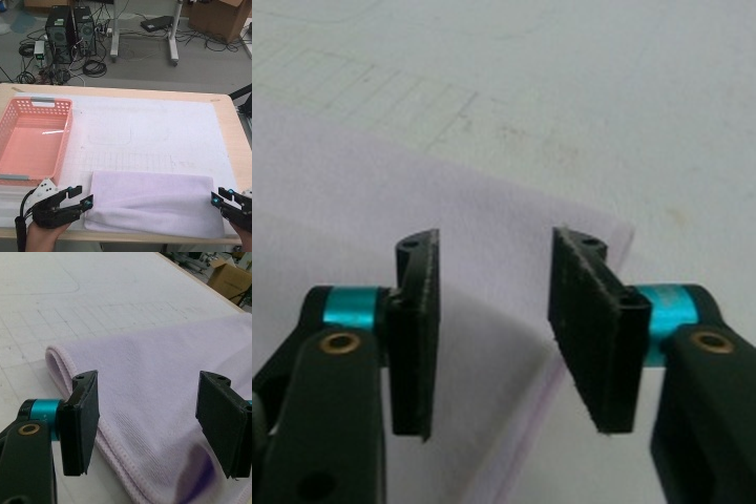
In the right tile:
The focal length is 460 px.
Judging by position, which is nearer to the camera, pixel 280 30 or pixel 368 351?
pixel 368 351

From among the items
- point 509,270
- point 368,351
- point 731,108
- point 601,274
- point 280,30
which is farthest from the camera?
point 280,30

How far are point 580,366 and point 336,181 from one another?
0.580 feet

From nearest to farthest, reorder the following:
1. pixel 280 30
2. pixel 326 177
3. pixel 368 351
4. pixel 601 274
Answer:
pixel 368 351 < pixel 601 274 < pixel 326 177 < pixel 280 30

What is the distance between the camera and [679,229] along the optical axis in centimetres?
21.0

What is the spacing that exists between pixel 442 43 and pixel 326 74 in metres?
0.081

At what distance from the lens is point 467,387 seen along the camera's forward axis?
15.7cm

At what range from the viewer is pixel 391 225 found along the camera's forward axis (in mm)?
208

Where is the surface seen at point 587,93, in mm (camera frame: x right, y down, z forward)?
(47, -92, 272)

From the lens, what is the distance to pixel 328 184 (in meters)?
0.225

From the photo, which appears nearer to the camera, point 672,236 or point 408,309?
point 408,309

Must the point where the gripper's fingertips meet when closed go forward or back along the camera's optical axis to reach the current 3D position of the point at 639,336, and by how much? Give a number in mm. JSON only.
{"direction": "back", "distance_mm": 35}

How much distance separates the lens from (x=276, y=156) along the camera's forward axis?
0.238 m

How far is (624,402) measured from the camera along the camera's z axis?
0.270ft

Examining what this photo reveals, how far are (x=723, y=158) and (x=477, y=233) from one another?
130 mm

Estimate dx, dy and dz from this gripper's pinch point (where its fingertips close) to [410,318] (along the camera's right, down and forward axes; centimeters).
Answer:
(-1.0, 0.2, -3.9)

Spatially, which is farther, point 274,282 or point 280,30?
point 280,30

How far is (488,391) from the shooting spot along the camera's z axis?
157mm

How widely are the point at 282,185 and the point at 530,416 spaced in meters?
0.168

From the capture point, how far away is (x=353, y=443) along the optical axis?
4.8 cm

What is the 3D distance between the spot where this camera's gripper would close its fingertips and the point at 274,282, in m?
0.108

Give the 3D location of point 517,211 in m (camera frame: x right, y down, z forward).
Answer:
(0.006, -0.019, 0.215)

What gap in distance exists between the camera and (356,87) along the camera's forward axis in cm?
27.7

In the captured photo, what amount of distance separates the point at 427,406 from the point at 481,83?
239 millimetres

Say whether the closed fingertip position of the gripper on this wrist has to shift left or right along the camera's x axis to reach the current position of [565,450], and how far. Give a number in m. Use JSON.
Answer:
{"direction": "right", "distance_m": 0.025}

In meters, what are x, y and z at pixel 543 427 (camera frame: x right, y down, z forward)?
(0.012, 0.059, 0.155)

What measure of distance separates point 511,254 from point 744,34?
23.4 cm
